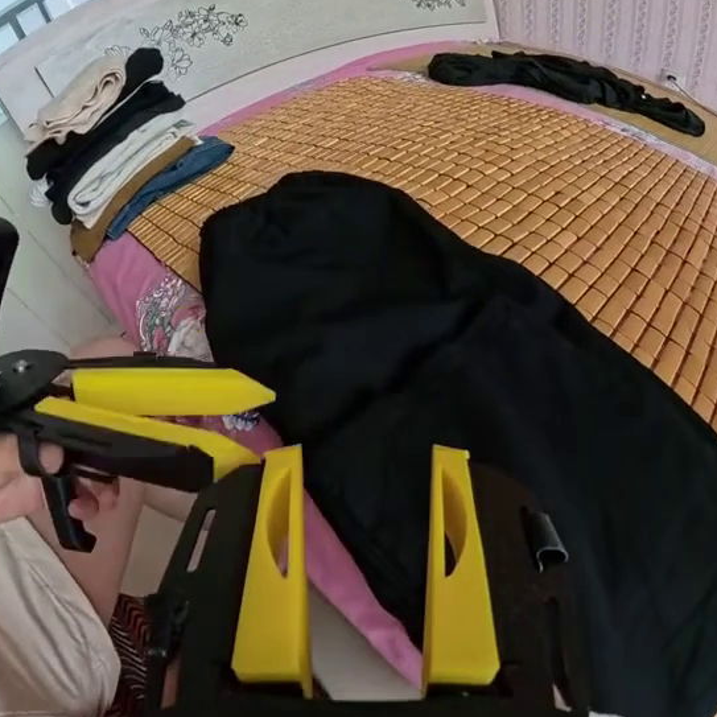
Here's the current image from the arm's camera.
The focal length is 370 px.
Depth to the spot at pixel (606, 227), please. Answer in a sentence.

The image puts the spot at pixel (606, 227) at a depth of 16.3 in.

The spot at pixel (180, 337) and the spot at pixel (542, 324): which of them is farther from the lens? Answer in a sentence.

Between the spot at pixel (180, 337) and the spot at pixel (542, 324), the more distant from the lens is the spot at pixel (180, 337).

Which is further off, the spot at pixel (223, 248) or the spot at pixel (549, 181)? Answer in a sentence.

When the spot at pixel (223, 248) and the spot at pixel (549, 181) are compared by camera distance, the farther is the spot at pixel (549, 181).

